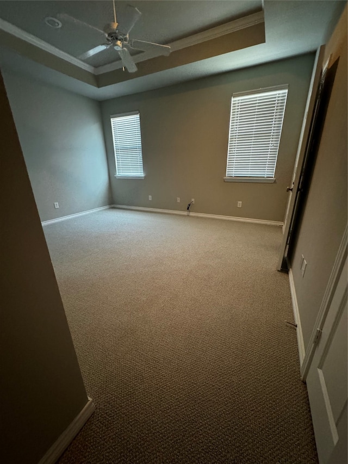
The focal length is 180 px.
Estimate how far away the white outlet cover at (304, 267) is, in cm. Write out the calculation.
Opposite edges: (305, 259), (302, 276)
True size: about 14.1 cm
Size in the image = sqrt((305 - 302)^2 + (276 - 259)^2) = 17 px
Distance = focal length * true size / size in the image = 180 * 14.1 / 17 = 149.3 cm
